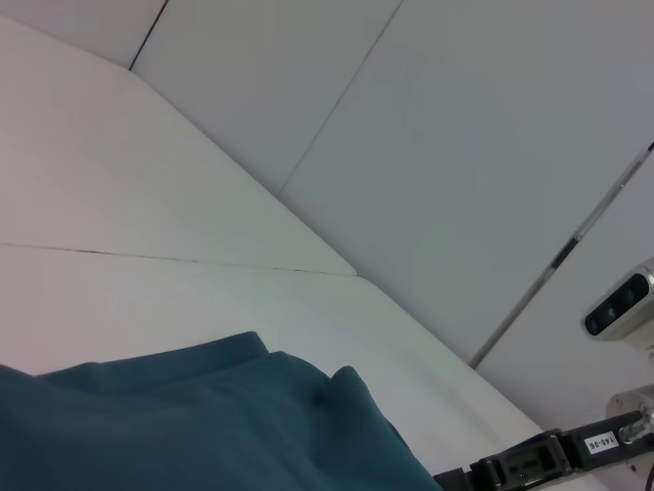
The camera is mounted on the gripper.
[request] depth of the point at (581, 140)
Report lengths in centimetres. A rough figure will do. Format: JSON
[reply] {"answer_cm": 74}
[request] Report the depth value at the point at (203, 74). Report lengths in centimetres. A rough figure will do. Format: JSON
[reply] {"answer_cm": 104}
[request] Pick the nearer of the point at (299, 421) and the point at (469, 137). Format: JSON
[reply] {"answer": "point at (299, 421)"}
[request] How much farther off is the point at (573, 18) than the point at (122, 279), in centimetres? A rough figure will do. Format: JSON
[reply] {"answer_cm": 30}
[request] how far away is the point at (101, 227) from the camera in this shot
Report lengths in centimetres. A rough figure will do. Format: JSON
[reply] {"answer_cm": 50}
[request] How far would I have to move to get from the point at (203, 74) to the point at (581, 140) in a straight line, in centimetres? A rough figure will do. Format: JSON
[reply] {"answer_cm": 61}
